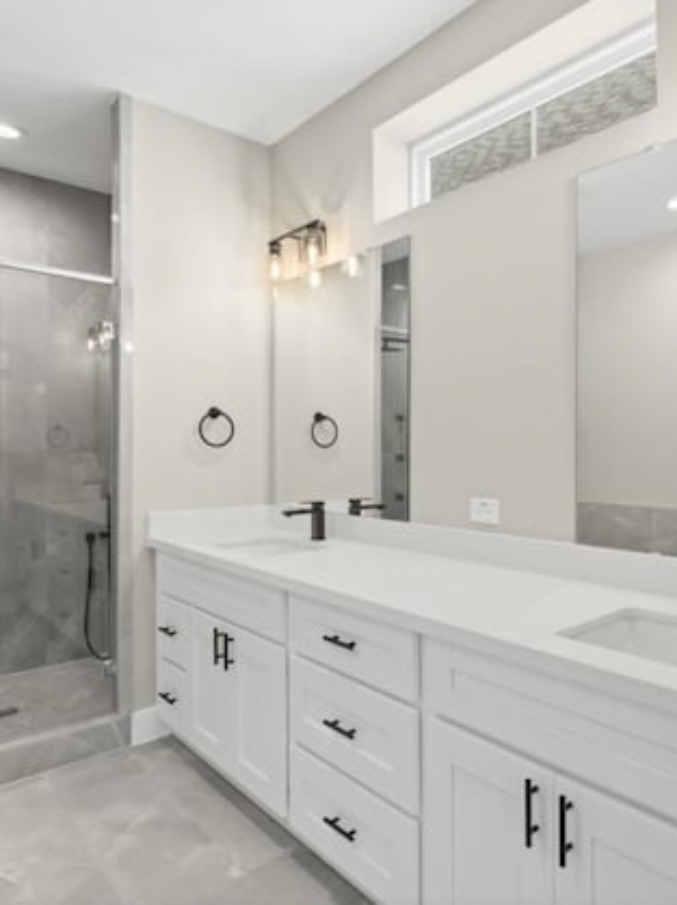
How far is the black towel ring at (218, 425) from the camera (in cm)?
310.0
